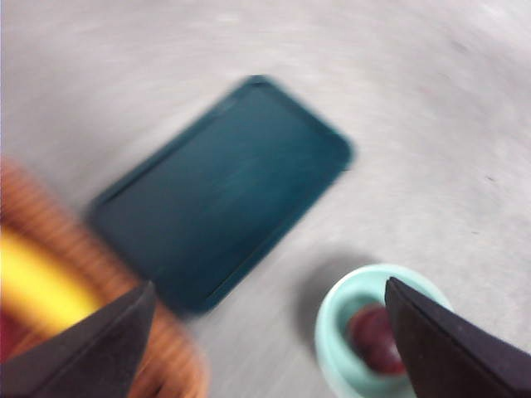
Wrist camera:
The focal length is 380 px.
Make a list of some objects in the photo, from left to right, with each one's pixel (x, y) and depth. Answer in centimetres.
1. yellow banana: [41, 290]; 30.6 cm
2. brown basket: [171, 366]; 29.6 cm
3. dark green tray: [193, 218]; 38.7 cm
4. light green cup: [348, 376]; 34.9 cm
5. red fruit: [369, 332]; 31.2 cm

